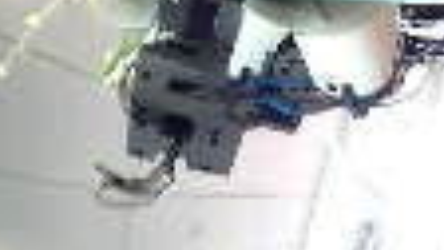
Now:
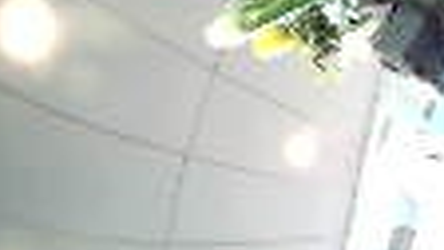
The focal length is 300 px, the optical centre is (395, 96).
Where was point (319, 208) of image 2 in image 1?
[292, 165]
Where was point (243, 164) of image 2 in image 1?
hidden
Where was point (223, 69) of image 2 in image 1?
hidden
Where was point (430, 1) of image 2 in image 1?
moved
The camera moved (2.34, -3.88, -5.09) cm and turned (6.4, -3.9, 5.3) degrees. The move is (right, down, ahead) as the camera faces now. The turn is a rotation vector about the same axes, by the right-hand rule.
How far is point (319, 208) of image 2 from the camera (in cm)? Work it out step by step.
Match in image 1: (292, 165)
Lens distortion: too large to triangulate
Estimated depth ~ 314.5 cm
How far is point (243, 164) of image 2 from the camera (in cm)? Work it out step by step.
Match in image 1: hidden, so can't triangulate
Estimated depth ~ 223.6 cm
